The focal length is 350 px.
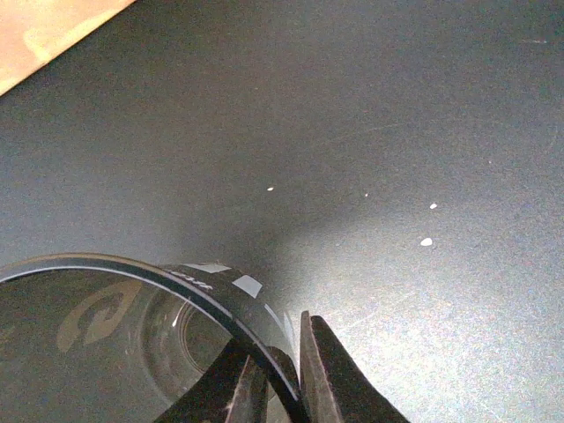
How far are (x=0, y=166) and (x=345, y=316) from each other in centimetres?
21.0

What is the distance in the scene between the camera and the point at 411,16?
0.160m

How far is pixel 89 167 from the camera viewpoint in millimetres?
189

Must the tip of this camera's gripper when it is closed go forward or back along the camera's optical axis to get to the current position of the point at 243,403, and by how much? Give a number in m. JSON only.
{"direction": "back", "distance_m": 0.040}

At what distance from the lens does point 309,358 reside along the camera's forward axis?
6.9 cm

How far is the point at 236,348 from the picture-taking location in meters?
0.070

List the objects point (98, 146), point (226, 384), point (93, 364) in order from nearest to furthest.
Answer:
point (226, 384)
point (93, 364)
point (98, 146)

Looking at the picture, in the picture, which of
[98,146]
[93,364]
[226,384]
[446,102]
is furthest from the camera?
[98,146]

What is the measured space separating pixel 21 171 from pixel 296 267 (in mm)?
165

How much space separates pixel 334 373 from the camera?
0.061 meters

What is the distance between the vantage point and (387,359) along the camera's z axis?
0.173 metres

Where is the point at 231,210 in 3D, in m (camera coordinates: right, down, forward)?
(-0.027, -0.002, 0.179)

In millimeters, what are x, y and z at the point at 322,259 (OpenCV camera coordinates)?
(20, 23, 174)

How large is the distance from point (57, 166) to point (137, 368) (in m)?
0.124

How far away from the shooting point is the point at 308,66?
0.169m

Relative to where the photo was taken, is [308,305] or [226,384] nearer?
[226,384]

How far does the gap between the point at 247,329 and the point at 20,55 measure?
18.9 centimetres

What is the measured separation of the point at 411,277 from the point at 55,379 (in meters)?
0.150

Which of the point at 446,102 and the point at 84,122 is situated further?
the point at 84,122

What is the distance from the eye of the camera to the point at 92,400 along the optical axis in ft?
0.389

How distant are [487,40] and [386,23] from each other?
0.152 feet

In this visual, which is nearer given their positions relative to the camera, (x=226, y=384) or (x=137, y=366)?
(x=226, y=384)

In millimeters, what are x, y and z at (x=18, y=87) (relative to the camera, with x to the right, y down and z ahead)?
(-148, -71, 191)

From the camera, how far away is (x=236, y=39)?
172mm

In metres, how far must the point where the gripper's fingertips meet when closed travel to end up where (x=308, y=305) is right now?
0.083

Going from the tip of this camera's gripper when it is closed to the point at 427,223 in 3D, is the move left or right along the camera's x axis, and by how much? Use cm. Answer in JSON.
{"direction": "right", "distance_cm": 6.9}

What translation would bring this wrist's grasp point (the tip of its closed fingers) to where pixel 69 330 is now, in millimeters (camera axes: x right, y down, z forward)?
(-72, 6, 19)
